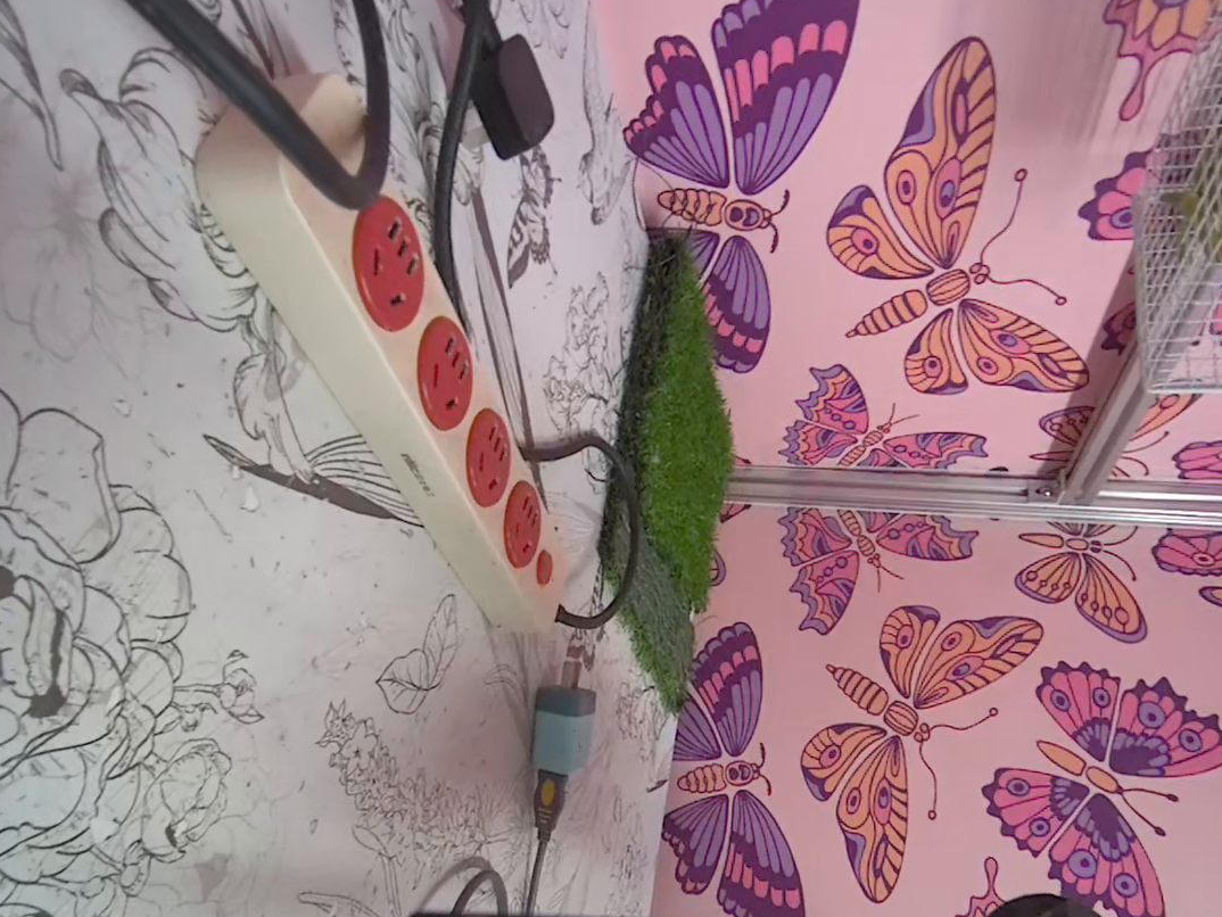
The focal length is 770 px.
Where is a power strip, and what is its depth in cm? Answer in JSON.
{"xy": [347, 278], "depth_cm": 22.1}
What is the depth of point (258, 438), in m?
0.233
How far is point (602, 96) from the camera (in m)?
0.492
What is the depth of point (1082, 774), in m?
0.753
